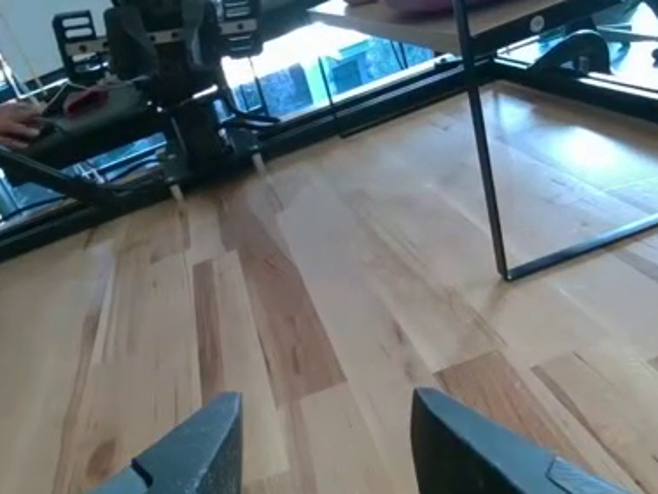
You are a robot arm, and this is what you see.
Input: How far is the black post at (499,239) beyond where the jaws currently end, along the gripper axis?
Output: ~0.243m.
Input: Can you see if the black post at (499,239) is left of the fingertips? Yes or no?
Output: No.
